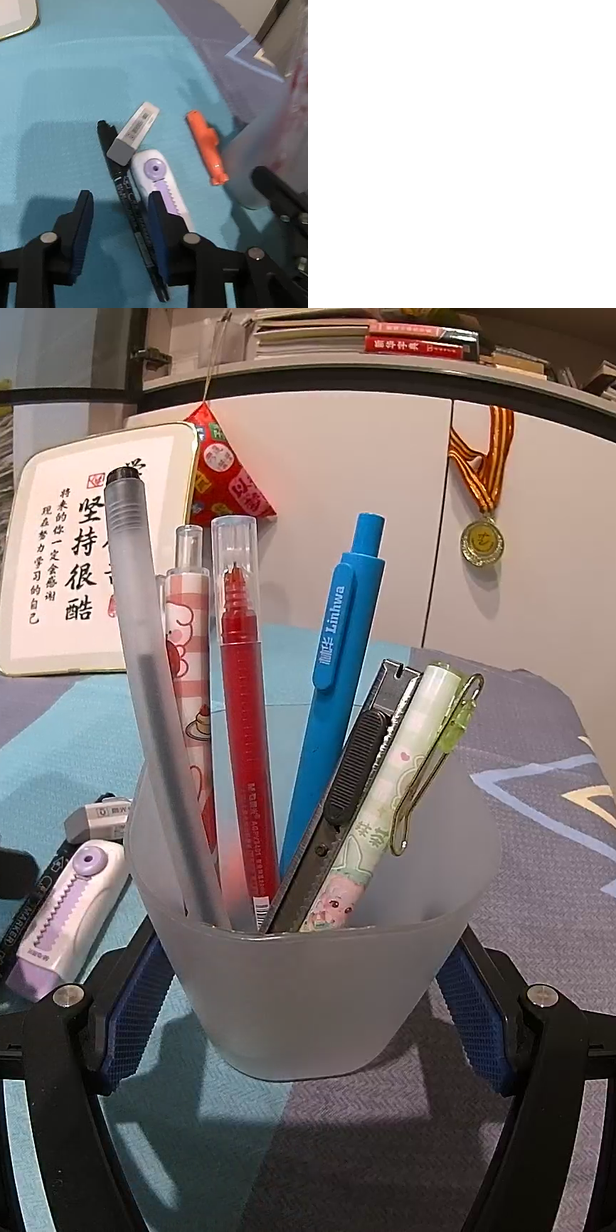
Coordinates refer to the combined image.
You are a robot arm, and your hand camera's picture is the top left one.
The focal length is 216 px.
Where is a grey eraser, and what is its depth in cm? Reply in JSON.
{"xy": [132, 135], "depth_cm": 15.1}
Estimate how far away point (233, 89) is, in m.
0.22
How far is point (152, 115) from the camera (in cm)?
16.9
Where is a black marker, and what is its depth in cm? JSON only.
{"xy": [123, 190], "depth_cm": 14.2}
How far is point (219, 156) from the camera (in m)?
0.17
